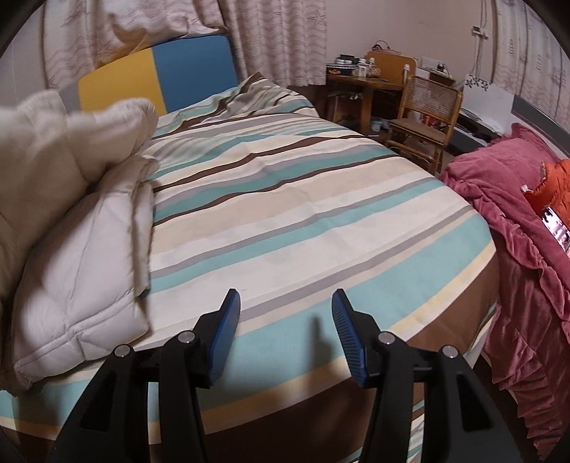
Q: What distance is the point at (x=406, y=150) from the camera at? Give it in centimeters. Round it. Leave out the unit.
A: 115
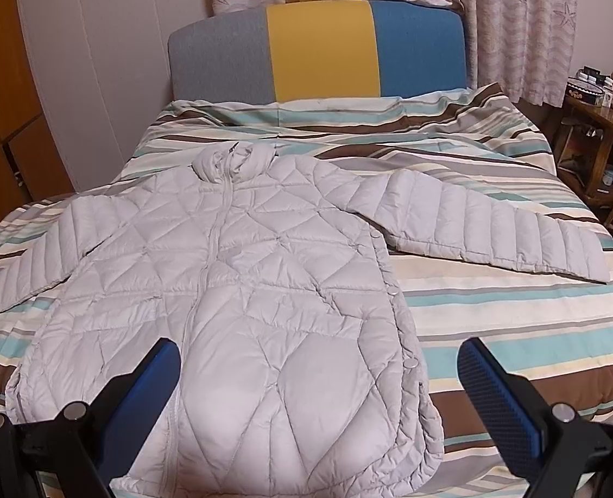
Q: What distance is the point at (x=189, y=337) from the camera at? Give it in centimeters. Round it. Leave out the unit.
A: 34
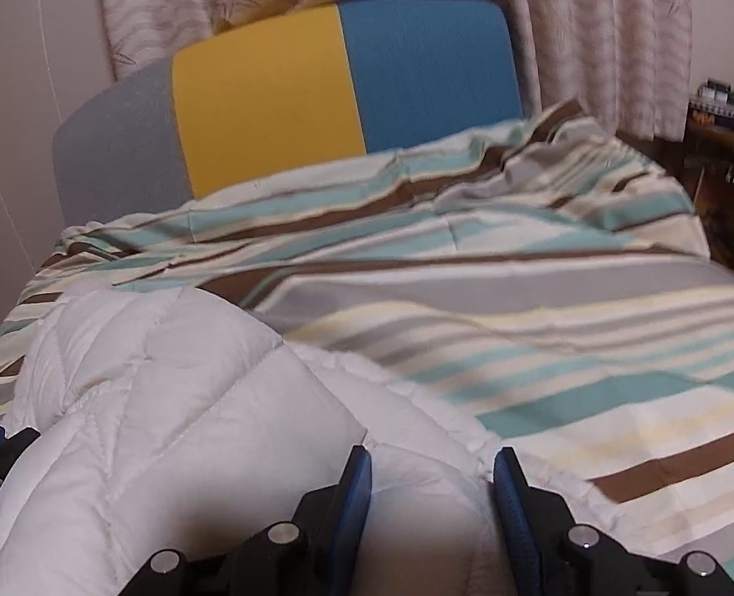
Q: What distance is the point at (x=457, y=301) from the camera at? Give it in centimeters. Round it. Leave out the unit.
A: 27
